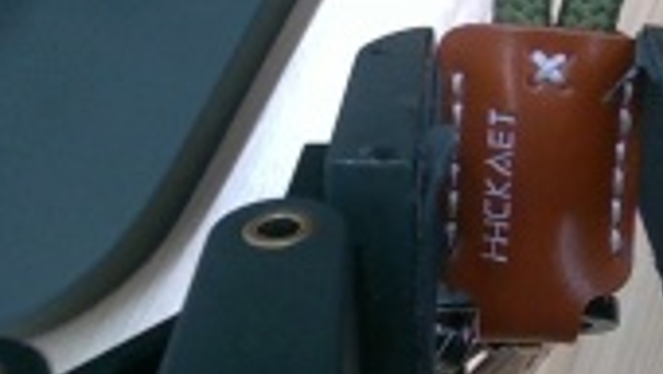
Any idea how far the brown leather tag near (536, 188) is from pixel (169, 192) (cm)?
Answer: About 18.3 cm
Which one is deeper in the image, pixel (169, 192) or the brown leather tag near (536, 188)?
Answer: Pixel (169, 192)
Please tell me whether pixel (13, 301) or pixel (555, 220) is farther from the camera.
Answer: Pixel (13, 301)
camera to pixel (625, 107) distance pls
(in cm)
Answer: About 9.7 cm
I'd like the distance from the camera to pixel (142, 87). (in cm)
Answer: About 29.4 cm
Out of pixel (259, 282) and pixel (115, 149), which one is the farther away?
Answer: Pixel (115, 149)
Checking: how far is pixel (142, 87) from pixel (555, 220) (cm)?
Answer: About 22.0 cm
